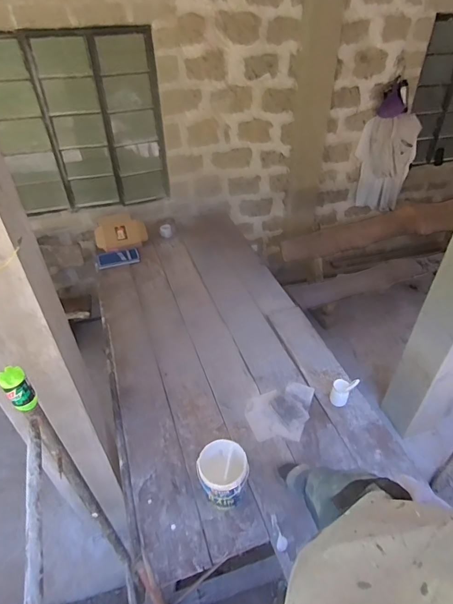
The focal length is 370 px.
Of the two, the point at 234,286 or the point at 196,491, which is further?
the point at 234,286

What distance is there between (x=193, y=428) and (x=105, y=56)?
2262mm

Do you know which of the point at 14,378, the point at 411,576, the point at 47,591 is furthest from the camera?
the point at 47,591

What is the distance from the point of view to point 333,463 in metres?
1.44

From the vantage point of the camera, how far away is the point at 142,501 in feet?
4.41

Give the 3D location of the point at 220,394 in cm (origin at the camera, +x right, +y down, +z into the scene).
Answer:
(-2.8, 43.0, 171.8)

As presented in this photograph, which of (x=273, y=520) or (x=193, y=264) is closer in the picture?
(x=273, y=520)

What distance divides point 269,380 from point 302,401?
18.3 centimetres

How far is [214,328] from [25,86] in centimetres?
190.8

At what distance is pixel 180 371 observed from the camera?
5.980ft

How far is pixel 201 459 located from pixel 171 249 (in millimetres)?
1753

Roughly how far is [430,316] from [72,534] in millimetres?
2054

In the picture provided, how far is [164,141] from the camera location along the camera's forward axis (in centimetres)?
272.1

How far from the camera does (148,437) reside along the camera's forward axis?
60.89 inches

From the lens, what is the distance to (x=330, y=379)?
1.76 m

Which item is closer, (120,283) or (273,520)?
(273,520)

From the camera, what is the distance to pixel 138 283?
2395 mm

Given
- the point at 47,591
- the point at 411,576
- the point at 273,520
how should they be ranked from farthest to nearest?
the point at 47,591
the point at 273,520
the point at 411,576

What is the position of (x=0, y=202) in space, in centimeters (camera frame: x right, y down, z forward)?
(-55.1, -24.4, 90.1)

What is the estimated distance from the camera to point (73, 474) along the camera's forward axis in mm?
1132

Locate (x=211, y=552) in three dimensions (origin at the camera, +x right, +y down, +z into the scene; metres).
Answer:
(-0.048, 0.824, 1.207)

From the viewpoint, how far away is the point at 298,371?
1.80m

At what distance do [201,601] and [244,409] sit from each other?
91.4 centimetres
